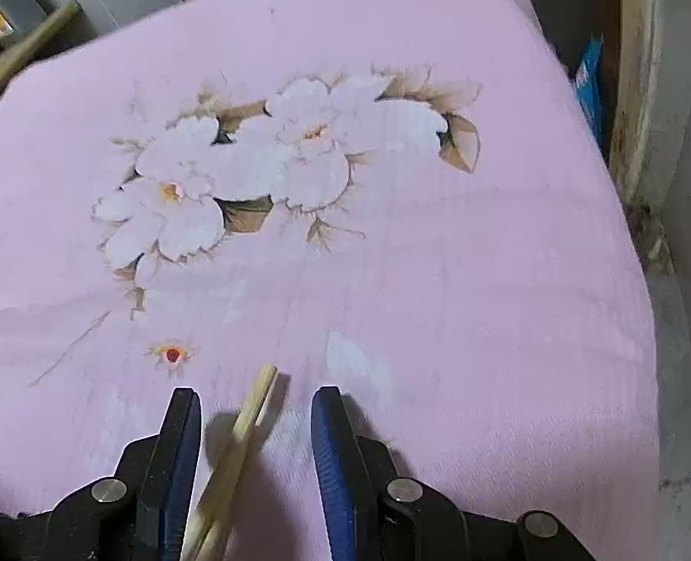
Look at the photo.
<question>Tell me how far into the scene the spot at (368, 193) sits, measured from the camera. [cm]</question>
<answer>about 16.7 cm</answer>
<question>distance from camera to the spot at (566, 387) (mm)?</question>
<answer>about 111 mm</answer>
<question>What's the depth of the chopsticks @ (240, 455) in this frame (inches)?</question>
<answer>about 4.6 in</answer>
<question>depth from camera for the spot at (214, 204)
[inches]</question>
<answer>about 7.4 in</answer>
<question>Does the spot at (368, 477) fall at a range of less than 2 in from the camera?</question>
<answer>no</answer>
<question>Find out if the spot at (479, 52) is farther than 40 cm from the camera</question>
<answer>no</answer>
